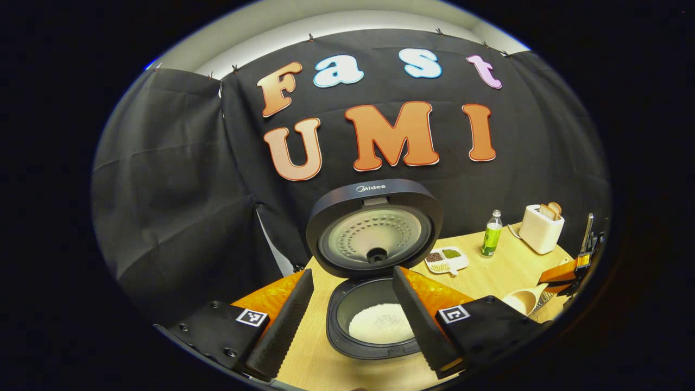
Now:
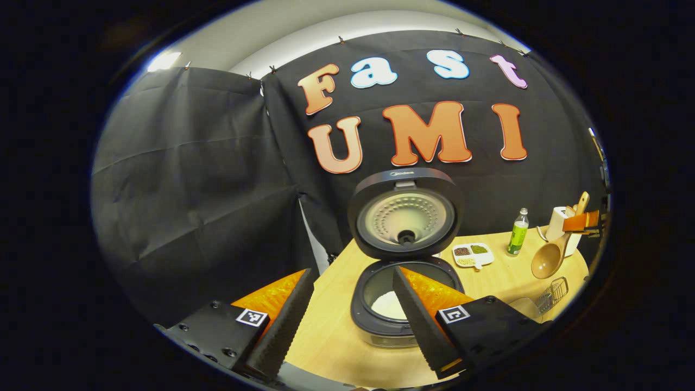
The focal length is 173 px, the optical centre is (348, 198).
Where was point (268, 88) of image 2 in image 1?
[227, 89]
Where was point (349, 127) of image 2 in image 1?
[308, 130]
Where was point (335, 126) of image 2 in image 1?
[292, 129]
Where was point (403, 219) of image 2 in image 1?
[373, 237]
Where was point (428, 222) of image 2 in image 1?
[401, 238]
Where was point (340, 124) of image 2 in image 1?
[298, 126]
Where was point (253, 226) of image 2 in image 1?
[211, 242]
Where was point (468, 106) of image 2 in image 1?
[437, 107]
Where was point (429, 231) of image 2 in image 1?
[402, 247]
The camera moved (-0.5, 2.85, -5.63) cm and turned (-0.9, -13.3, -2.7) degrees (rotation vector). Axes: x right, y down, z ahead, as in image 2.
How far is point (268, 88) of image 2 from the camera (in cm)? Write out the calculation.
Match in image 1: (227, 89)
Lens distortion: too large to triangulate
Estimated depth ~ 89.9 cm
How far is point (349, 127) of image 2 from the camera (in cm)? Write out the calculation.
Match in image 1: (308, 130)
Lens distortion: too large to triangulate
Estimated depth ~ 79.8 cm
